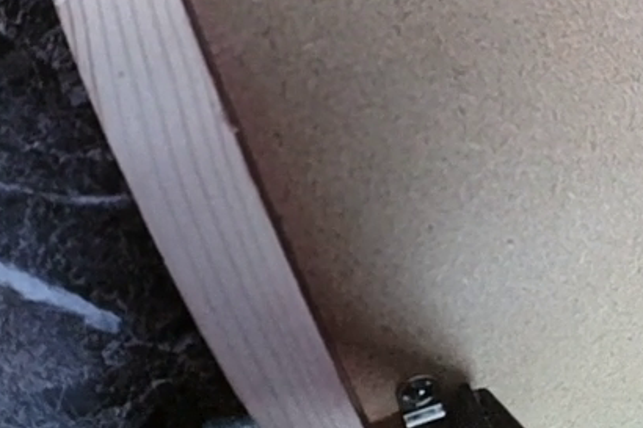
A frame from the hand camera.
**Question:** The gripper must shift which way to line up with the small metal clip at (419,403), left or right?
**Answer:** Right, as far as I can tell.

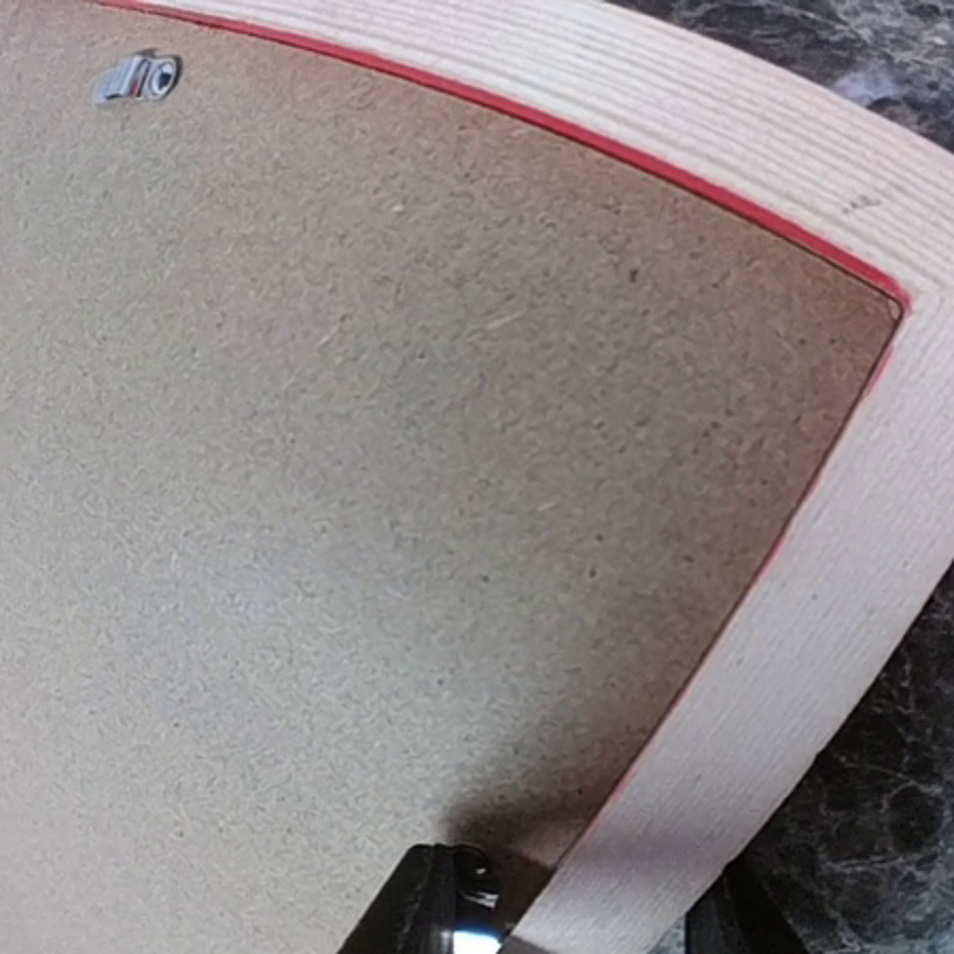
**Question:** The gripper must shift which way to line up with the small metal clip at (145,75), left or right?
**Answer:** Left, as far as I can tell.

